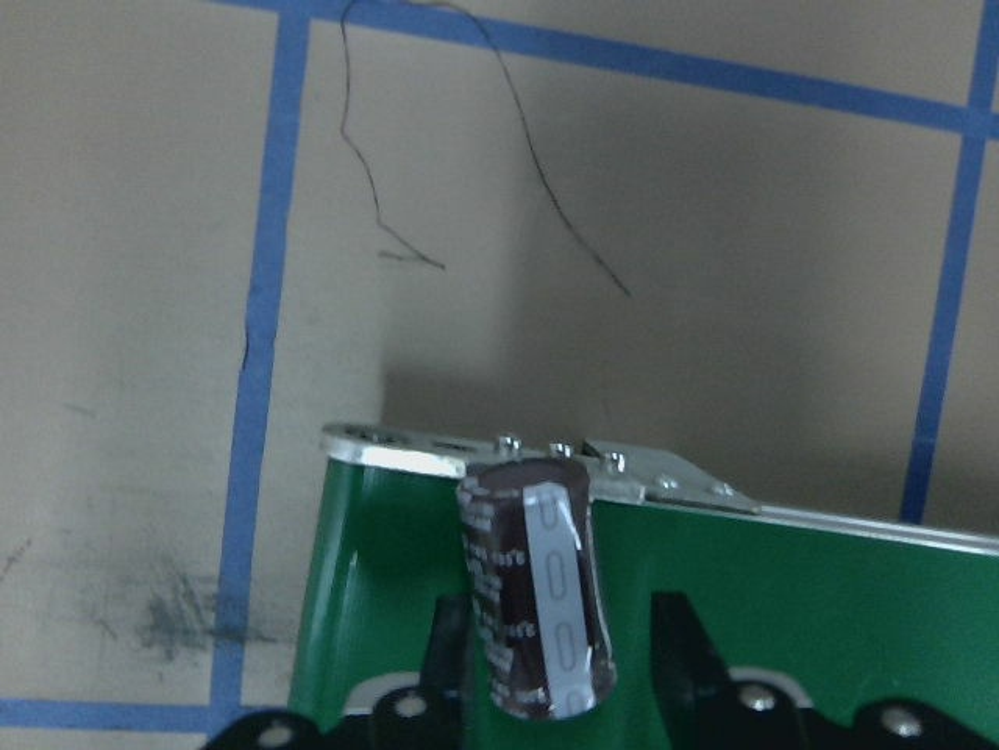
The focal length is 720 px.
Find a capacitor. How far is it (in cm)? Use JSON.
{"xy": [525, 508], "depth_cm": 15.8}
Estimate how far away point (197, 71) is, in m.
0.228
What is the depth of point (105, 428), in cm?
23.4
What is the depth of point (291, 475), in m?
0.243
